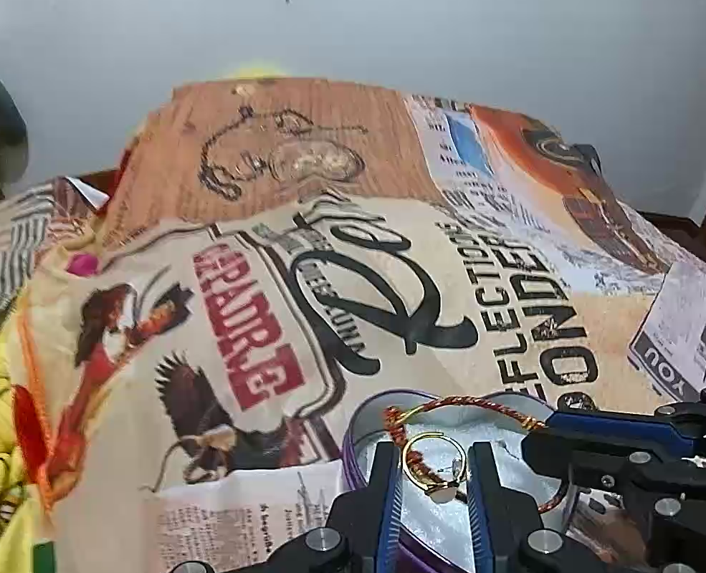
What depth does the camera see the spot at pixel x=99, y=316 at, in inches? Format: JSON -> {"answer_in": 12.6}
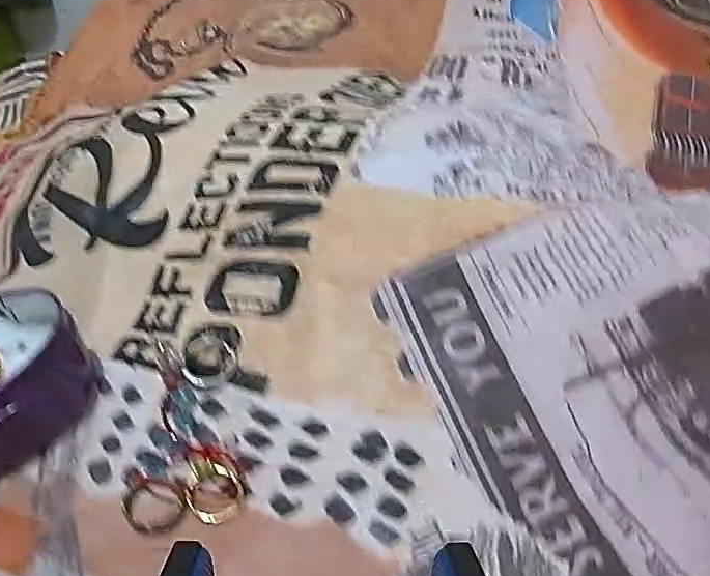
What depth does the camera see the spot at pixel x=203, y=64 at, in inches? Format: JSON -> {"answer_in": 23.4}
